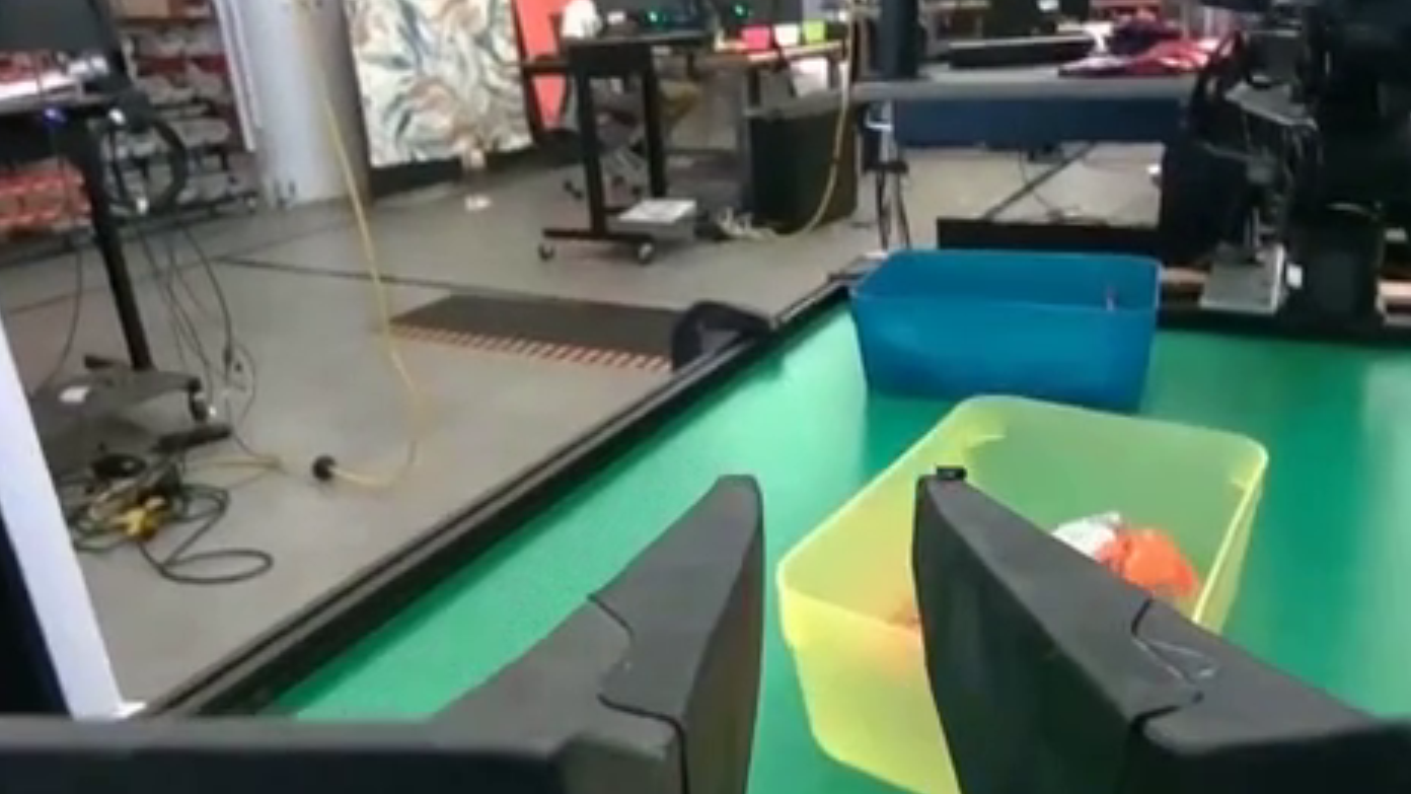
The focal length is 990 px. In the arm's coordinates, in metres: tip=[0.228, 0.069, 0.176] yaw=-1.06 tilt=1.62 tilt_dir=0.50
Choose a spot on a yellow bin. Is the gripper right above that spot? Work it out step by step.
Yellow bin: at (1068, 460)
Where the gripper would land: below the image
Error right in the image ~ 0.124 m
Error up in the image ~ 0.299 m
Image right, in the arm's axes = (cos(yaw), sin(yaw)) = (cos(-1.06), sin(-1.06)) = (0.489, -0.872)
Image up, in the arm's axes = (-sin(yaw), cos(yaw)) = (0.872, 0.489)
Move = error right * image right + error up * image up = 0.124 * (0.489, -0.872) + 0.299 * (0.872, 0.489) = (0.321, 0.038) m
New position = tip + move = (0.228, 0.069) + (0.321, 0.038) = (0.549, 0.107) m
Length of the move = sqrt(0.321**2 + 0.038**2) = 0.323 m
Lined up (within 0.02 m)? 0.323 >= 0.02, so no
